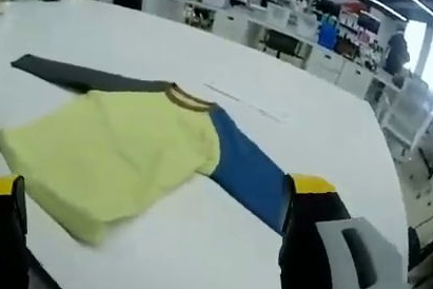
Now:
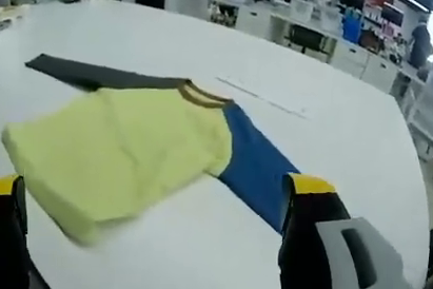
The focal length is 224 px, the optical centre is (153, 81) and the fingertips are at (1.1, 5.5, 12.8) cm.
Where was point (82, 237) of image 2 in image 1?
[87, 237]
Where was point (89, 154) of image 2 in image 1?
[85, 157]
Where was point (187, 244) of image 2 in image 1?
[187, 240]
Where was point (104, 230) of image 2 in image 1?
[107, 230]
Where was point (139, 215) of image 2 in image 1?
[138, 215]
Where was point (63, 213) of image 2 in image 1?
[66, 214]
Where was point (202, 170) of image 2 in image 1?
[194, 170]
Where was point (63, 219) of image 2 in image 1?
[66, 220]
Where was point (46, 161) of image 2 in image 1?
[44, 164]
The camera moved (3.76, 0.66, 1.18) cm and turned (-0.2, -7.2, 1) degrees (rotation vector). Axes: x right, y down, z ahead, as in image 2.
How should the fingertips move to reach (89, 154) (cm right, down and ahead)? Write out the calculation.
In image 1: (85, 157)
Lens distortion: small
Without the rotation = (85, 157) rotated by (0.2, 7.2, -1) degrees = (116, 155)
Disparity in x = 116 − 89 = 27 px
Pixels from centre = 116 − 153 = -37 px
Depth = (focal length × move right − pixels from centre × move ahead) ÷ disparity = (224 × 3.76 − (-37) × 1.18) ÷ 27 = (842.24 − (-43.66)) ÷ 27 = 885.9 ÷ 27 = 32.8 cm
Right of the camera ≈ -10.2 cm
Down from the camera ≈ 11.5 cm
From the fingertips = (right, down, depth) − fingertips = (-10.2, 11.5, 32.8) − (1.1, 5.5, 12.8) = (-11.3, 6.0, 20.0) cm
Between the fingers? no
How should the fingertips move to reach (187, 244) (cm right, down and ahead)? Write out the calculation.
In image 1: (187, 240)
Lens distortion: too large to triangulate
Depth by eye ≈ 21.3 cm
Right of the camera ≈ 4.0 cm
Down from the camera ≈ 19.5 cm
From the fingertips = (right, down, depth) − fingertips = (4.0, 19.5, 21.3) − (1.1, 5.5, 12.8) = (2.9, 14.0, 8.5) cm
Between the fingers? no
